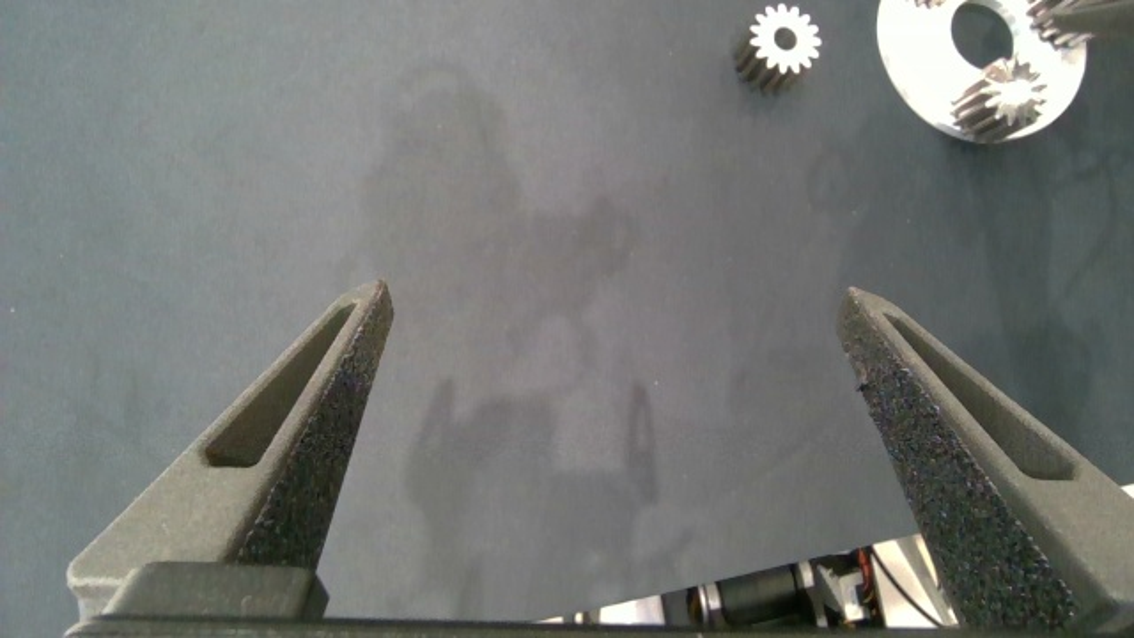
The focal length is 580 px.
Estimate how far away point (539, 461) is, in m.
0.313
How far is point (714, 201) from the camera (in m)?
0.342
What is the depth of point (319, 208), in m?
0.314
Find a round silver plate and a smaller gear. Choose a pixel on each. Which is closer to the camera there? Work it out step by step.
Round silver plate: pixel (931, 71), depth ≈ 36.5 cm
Smaller gear: pixel (773, 55), depth ≈ 33.0 cm
Comparison: 33.0 < 36.5
Closer to the camera: smaller gear
